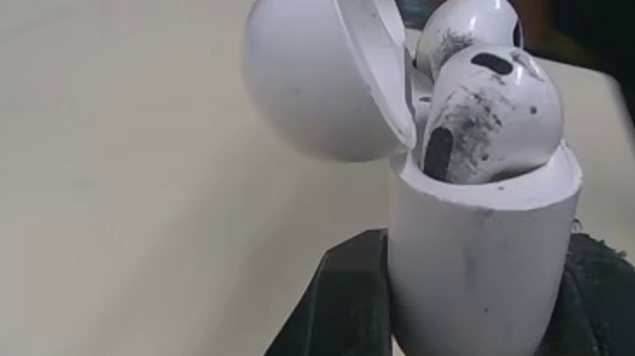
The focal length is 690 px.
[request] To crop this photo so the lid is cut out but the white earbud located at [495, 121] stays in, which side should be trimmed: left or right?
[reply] Left.
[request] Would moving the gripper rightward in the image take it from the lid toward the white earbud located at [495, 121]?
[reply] Yes.
